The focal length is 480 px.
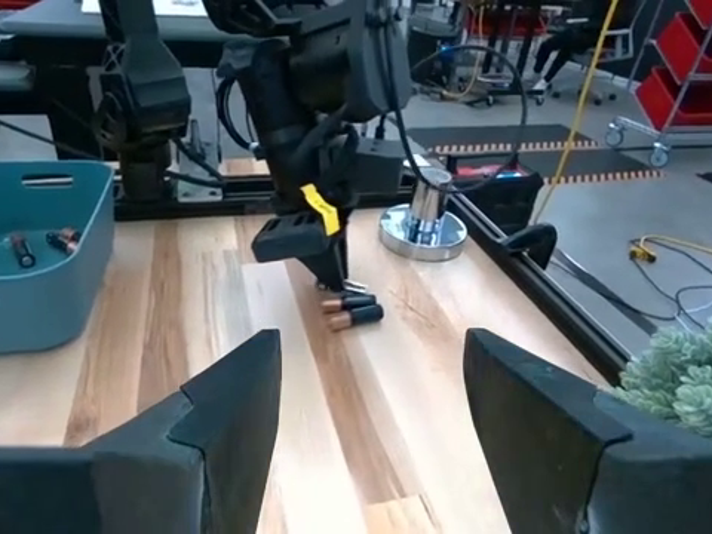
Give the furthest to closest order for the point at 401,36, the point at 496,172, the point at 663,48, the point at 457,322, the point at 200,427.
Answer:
the point at 663,48 → the point at 496,172 → the point at 457,322 → the point at 401,36 → the point at 200,427

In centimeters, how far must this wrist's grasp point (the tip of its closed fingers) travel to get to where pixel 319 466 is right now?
22.3

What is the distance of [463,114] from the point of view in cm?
403.0

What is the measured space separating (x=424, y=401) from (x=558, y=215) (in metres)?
2.635

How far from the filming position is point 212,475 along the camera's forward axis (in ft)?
0.210

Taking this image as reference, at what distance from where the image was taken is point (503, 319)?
0.453 meters

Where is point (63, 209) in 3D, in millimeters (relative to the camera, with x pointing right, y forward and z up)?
(-300, 470, 59)

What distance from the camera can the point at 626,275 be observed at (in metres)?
2.271

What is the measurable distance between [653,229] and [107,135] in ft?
9.520

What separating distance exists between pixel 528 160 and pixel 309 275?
3.127 meters

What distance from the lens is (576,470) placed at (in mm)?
67

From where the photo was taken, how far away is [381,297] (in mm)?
461

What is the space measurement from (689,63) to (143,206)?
3854 mm

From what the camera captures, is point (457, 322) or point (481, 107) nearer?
point (457, 322)

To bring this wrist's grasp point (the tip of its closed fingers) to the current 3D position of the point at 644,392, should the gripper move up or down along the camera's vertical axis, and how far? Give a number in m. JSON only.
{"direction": "down", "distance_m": 0.046}

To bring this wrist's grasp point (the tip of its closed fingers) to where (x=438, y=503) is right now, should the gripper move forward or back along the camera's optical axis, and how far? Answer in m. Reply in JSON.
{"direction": "forward", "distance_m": 0.181}

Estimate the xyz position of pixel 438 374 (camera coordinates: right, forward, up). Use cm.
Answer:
(6.5, 38.4, -8.5)

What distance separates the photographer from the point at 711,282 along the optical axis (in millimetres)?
2298

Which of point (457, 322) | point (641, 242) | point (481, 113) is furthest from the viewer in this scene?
point (481, 113)

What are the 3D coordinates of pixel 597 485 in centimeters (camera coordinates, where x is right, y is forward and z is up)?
(3.1, 6.3, -2.8)

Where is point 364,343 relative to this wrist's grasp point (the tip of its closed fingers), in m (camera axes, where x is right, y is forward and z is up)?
(0.003, 0.294, -0.045)

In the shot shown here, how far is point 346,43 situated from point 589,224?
2.691 meters

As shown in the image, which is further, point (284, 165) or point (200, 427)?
point (284, 165)

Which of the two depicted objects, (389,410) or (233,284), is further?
(233,284)

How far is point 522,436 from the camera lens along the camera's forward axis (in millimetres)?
81

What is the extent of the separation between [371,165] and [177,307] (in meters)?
0.209

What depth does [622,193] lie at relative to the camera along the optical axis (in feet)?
10.095
